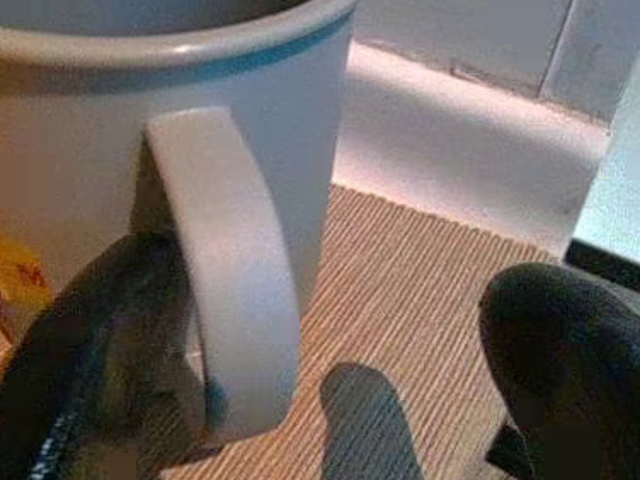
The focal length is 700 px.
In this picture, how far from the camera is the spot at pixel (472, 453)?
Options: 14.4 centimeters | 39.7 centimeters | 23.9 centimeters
14.4 centimeters
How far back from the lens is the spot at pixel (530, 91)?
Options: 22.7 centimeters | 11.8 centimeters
22.7 centimeters
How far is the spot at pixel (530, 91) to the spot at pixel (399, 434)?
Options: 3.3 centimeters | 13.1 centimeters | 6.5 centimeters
13.1 centimeters
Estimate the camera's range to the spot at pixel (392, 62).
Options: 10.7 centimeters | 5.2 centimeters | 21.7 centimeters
21.7 centimeters
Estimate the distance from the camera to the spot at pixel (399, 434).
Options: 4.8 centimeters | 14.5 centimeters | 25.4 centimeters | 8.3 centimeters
14.5 centimeters
